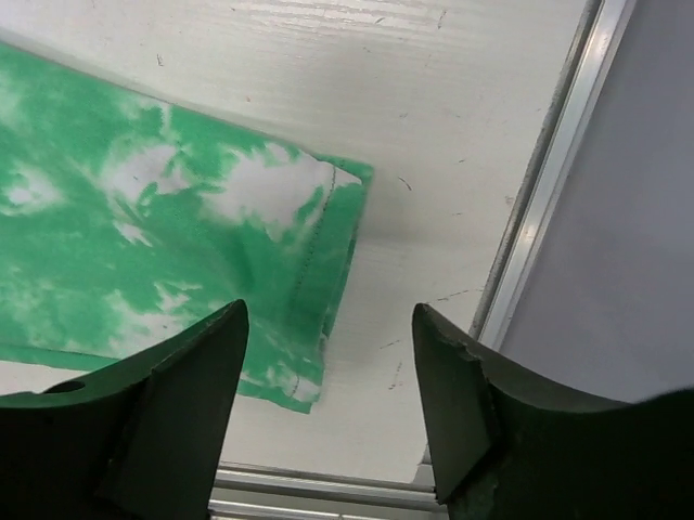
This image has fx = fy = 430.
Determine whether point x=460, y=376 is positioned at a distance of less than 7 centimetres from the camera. no
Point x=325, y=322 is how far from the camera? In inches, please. 8.6 inches
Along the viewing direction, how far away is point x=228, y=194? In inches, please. 7.5 inches
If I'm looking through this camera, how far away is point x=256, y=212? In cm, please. 19.4 centimetres
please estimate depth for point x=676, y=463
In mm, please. 38 millimetres
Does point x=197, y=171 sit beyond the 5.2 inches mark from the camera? yes
